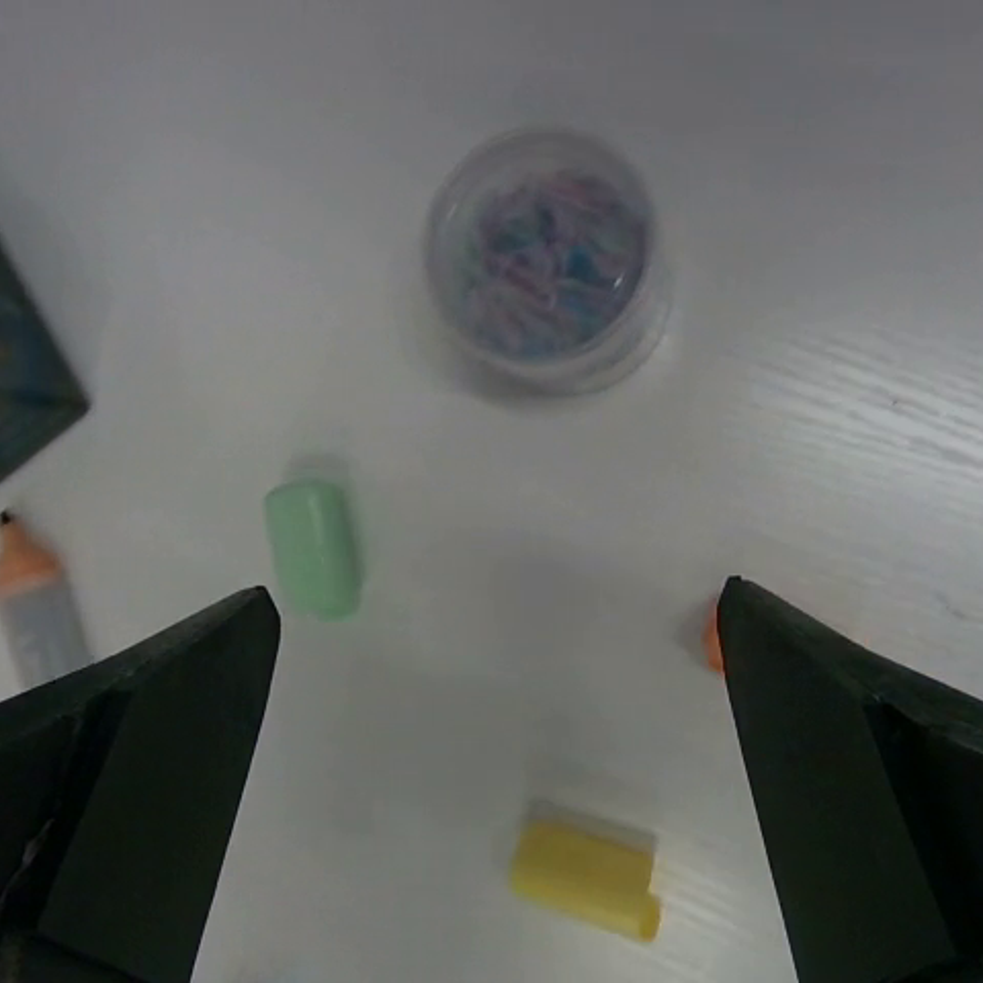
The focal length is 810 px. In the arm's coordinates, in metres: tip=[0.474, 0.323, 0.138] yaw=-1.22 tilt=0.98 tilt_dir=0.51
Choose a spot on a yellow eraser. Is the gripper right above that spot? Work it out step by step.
Yellow eraser: at (582, 873)
Going straight down, the gripper lands at: (583, 587)
Error right in the image ≈ 0.000 m
Error up in the image ≈ -0.081 m
Image right, in the arm's axes = (cos(yaw), sin(yaw)) = (cos(-1.22), sin(-1.22)) = (0.344, -0.939)
Image up, in the arm's axes = (-sin(yaw), cos(yaw)) = (0.939, 0.344)
Move = error right × image right + error up × image up = 0.000 × (0.344, -0.939) + (-0.081) × (0.939, 0.344) = (-0.076, -0.028) m
Goal = tip + move = (0.474, 0.323) + (-0.076, -0.028) = (0.398, 0.295) m
Distance to move = √((-0.076)² + (-0.028)²) = 0.081 m
Lined up (within 0.02 m)? 0.081 ≥ 0.02, so no
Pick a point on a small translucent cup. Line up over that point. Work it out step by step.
Small translucent cup: at (543, 257)
Going straight down, the gripper lands at: (583, 587)
Error right in the image ≈ 0.001 m
Error up in the image ≈ 0.083 m
Image right, in the arm's axes = (cos(yaw), sin(yaw)) = (cos(-1.22), sin(-1.22)) = (0.344, -0.939)
Image up, in the arm's axes = (-sin(yaw), cos(yaw)) = (0.939, 0.344)
Move = error right × image right + error up × image up = 0.001 × (0.344, -0.939) + 0.083 × (0.939, 0.344) = (0.078, 0.028) m
Goal = tip + move = (0.474, 0.323) + (0.078, 0.028) = (0.552, 0.351) m
Distance to move = √(0.078² + 0.028²) = 0.083 m
Lined up already (within 0.02 m)? 0.083 ≥ 0.02, so no
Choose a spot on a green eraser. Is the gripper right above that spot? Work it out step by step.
Green eraser: at (314, 547)
Going straight down, the gripper lands at: (583, 587)
Error right in the image ≈ -0.080 m
Error up in the image ≈ 0.013 m
Image right, in the arm's axes = (cos(yaw), sin(yaw)) = (cos(-1.22), sin(-1.22)) = (0.344, -0.939)
Image up, in the arm's axes = (-sin(yaw), cos(yaw)) = (0.939, 0.344)
Move = error right × image right + error up × image up = -0.080 × (0.344, -0.939) + 0.013 × (0.939, 0.344) = (-0.015, 0.080) m
Goal = tip + move = (0.474, 0.323) + (-0.015, 0.080) = (0.459, 0.403) m
Distance to move = √((-0.015)² + 0.080²) = 0.081 m
Lined up (within 0.02 m)? 0.081 ≥ 0.02, so no
